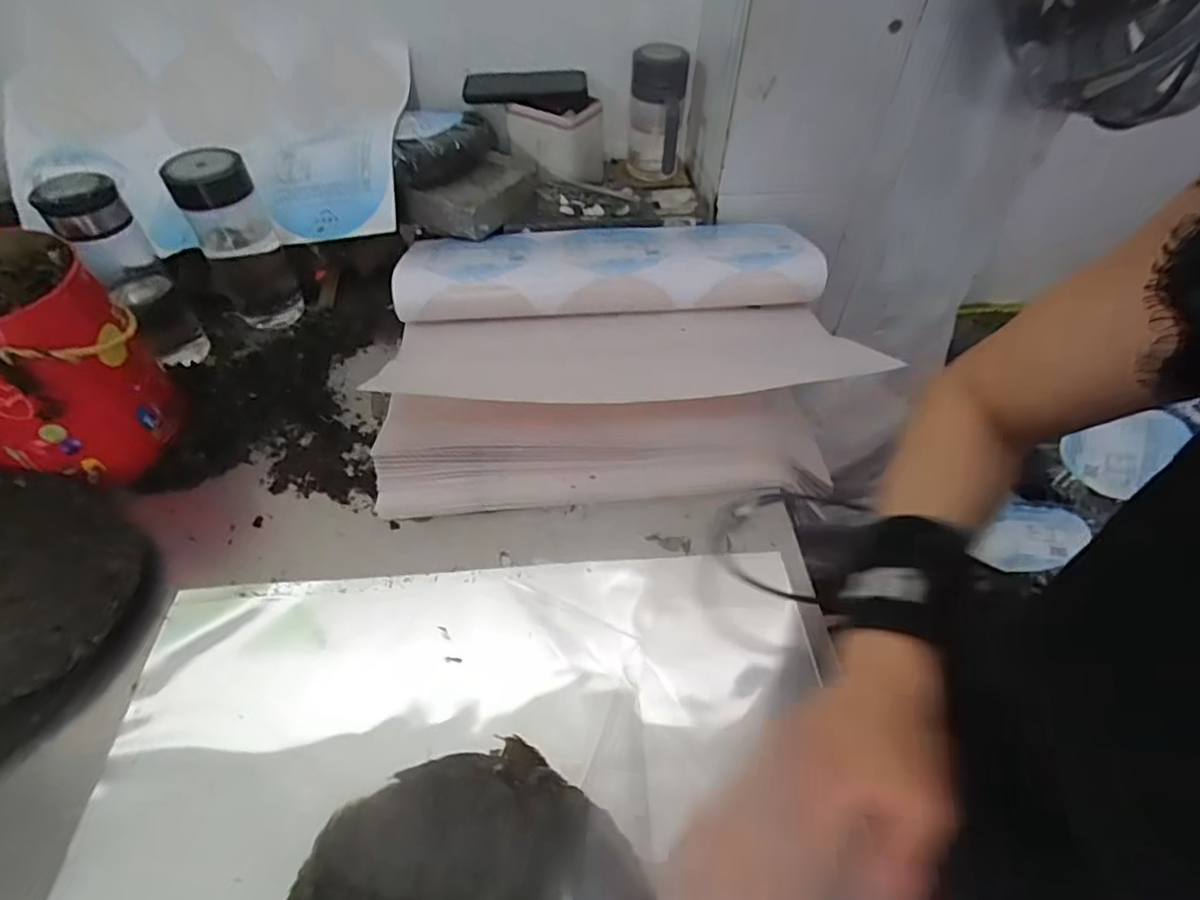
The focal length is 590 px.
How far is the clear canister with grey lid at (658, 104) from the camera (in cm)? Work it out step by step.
Opposite edges: (662, 42), (653, 182)
Actual size ≈ 20.6 cm
Apparent size = √((662 − 653)² + (182 − 42)²) = 140 px
Depth = focal length × actual size / apparent size = 590 × 20.6 / 140 = 86.8 cm
